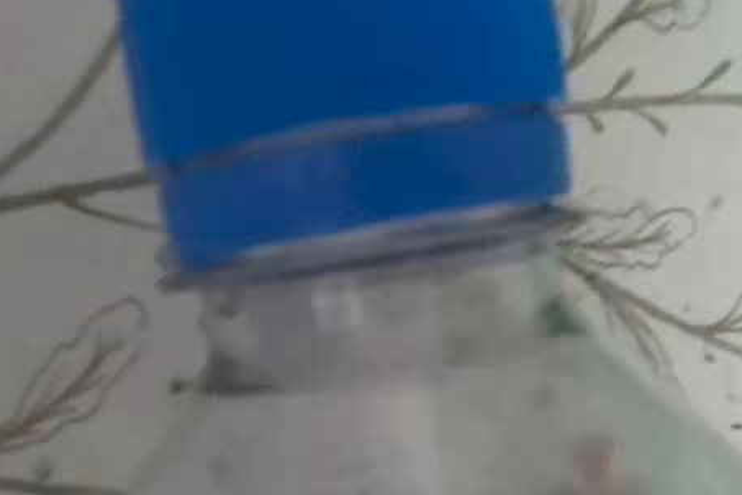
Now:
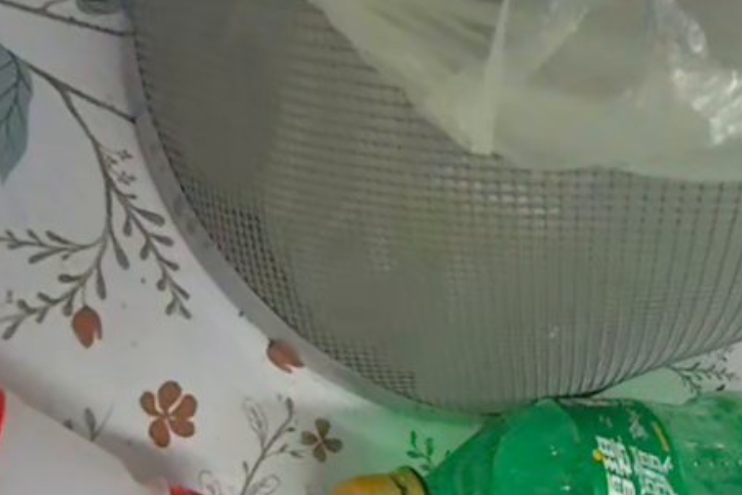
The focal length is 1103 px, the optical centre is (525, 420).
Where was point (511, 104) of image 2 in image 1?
out of view
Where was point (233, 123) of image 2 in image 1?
out of view
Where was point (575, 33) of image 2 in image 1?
out of view
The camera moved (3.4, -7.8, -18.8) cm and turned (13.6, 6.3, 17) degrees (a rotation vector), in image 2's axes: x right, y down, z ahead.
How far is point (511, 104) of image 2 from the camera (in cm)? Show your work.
Match in image 1: out of view, so can't triangulate
Depth ≈ 16.3 cm
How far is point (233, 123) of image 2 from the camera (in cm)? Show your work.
Match in image 1: out of view, so can't triangulate
Depth ≈ 26.4 cm
